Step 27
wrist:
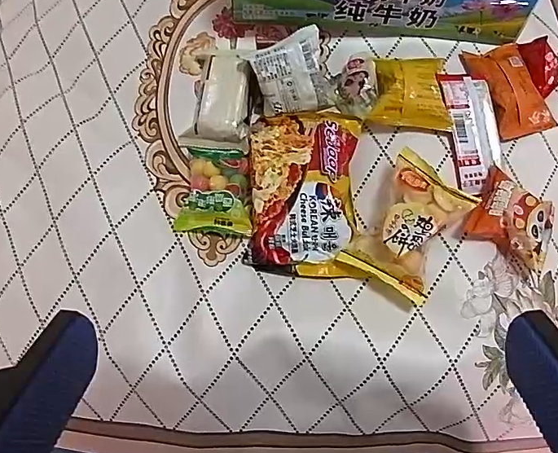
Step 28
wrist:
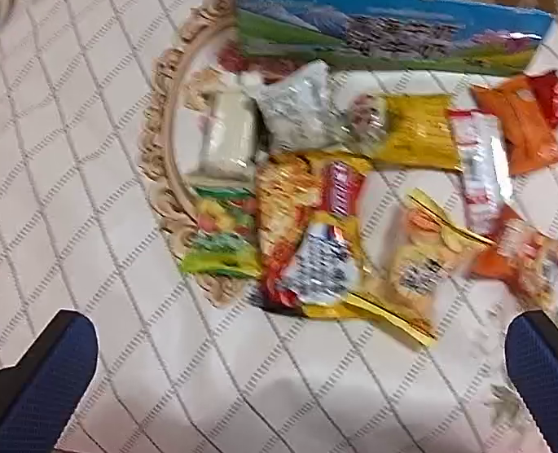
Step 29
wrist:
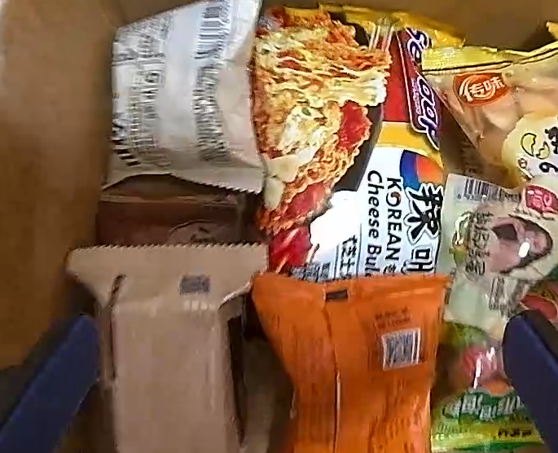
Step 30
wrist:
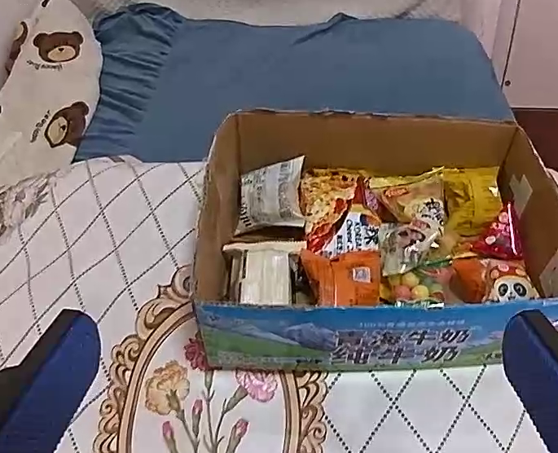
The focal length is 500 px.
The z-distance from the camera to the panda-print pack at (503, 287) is 424 mm.
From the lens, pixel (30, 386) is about 83 mm away.
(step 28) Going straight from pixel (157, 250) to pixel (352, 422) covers 189 mm.
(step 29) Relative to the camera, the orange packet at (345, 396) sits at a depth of 179 mm.
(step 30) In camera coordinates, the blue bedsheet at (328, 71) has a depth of 1425 mm.
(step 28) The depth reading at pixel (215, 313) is 360 mm.
